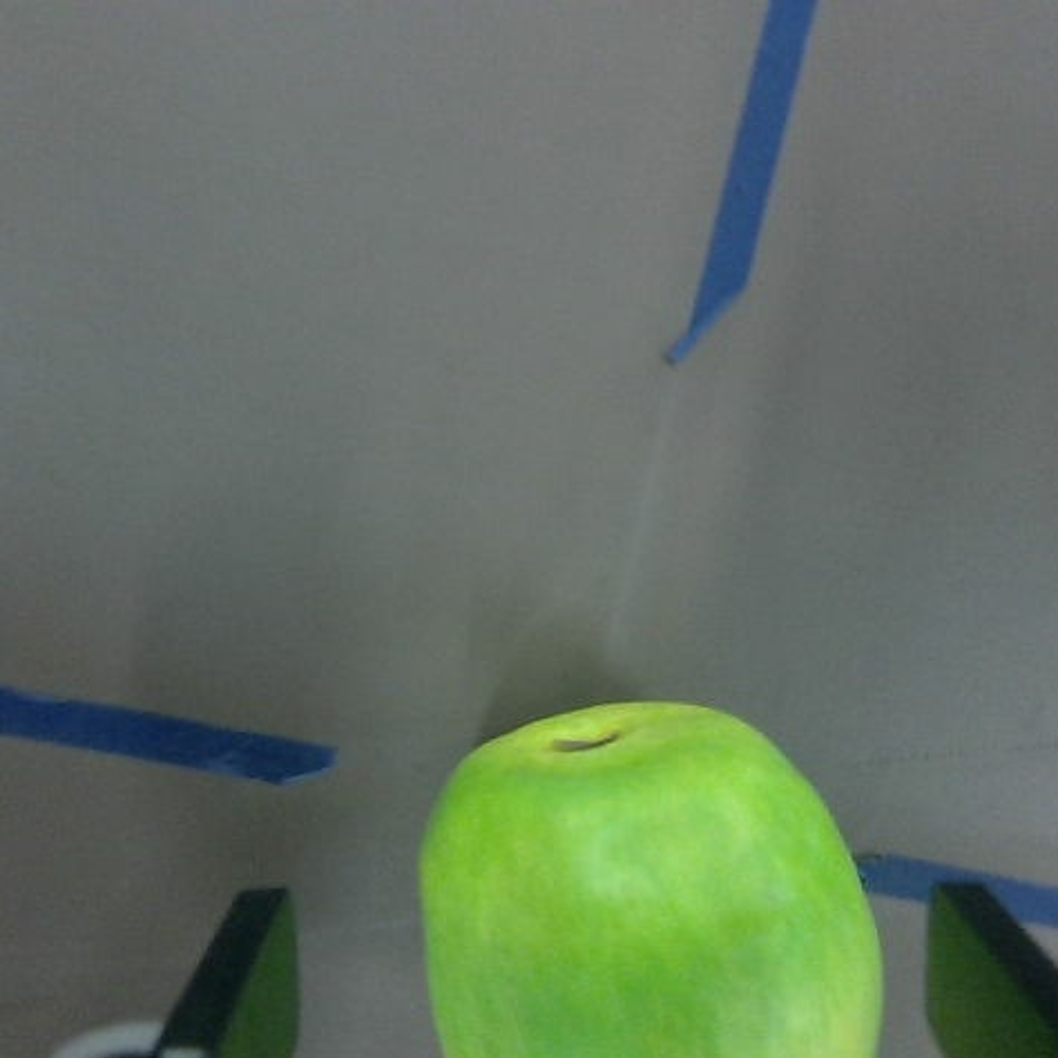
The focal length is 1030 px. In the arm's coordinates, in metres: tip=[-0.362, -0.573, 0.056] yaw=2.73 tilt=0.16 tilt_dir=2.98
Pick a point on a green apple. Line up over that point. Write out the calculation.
Green apple: pixel (652, 893)
Where the gripper would land: (604, 910)
Gap right in the picture: about 0.007 m
Gap up in the picture: about 0.003 m
Picture right, in the arm's axes = (cos(yaw), sin(yaw)) = (cos(2.73), sin(2.73)) = (-0.916, 0.400)
Picture up, in the arm's axes = (-sin(yaw), cos(yaw)) = (-0.400, -0.916)
Move = gap right * picture right + gap up * picture up = 0.007 * (-0.916, 0.400) + 0.003 * (-0.400, -0.916) = (-0.008, 0.000) m
Target = tip + move = (-0.362, -0.573) + (-0.008, 0.000) = (-0.370, -0.573) m
Length of the move = sqrt((-0.008)^2 + 0.000^2) = 0.008 m
Lined up before moving (within 0.02 m)? 0.008 < 0.02, so yes
